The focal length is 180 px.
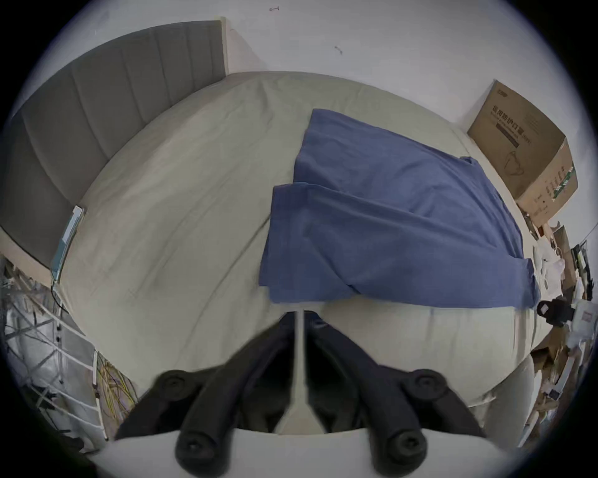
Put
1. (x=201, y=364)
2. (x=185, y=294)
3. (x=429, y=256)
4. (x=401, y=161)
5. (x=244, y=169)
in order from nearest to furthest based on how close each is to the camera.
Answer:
(x=201, y=364), (x=185, y=294), (x=429, y=256), (x=244, y=169), (x=401, y=161)

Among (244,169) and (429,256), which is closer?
(429,256)

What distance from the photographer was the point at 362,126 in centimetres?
32.4

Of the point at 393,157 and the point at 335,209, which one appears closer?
the point at 335,209

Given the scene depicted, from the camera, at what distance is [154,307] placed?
0.134 meters

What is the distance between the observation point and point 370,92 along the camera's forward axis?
53.1cm

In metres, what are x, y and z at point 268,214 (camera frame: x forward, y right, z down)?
(0.195, -0.034, -0.028)

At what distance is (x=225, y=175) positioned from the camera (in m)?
0.220

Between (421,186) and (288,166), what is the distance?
0.732 ft

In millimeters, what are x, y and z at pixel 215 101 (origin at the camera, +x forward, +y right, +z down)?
(370, -240, -398)

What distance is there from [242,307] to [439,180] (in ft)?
1.285

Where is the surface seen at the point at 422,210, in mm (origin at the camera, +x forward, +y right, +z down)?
(220, 181, -43)

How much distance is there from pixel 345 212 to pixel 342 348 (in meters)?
0.154

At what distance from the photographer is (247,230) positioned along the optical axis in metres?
0.183

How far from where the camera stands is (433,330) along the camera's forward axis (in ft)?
0.471

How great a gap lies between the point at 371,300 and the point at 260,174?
0.203 m

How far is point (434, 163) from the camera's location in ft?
0.971

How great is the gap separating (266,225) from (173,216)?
12.3cm

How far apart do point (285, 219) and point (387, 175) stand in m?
0.185

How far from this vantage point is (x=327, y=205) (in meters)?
0.198

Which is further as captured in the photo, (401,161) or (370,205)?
(401,161)

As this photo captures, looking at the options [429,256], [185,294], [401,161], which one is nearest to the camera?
[185,294]

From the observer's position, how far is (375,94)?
533mm
